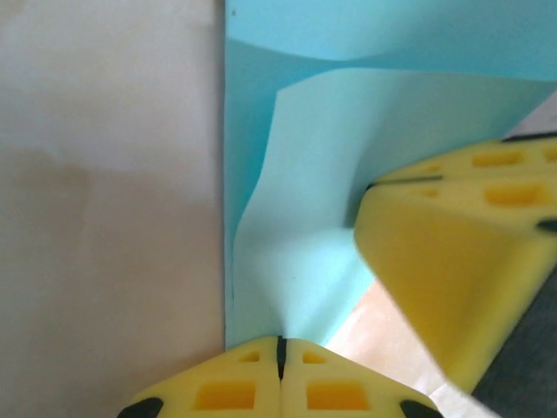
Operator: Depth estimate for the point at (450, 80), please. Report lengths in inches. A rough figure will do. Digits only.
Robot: 4
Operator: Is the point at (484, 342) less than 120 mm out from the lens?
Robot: yes
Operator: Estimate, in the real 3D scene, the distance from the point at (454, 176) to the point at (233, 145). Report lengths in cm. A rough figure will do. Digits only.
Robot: 5
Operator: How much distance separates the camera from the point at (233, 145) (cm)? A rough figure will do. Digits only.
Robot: 7
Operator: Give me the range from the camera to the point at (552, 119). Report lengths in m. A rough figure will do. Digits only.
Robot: 0.12
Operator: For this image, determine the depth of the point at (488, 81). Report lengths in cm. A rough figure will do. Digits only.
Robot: 10
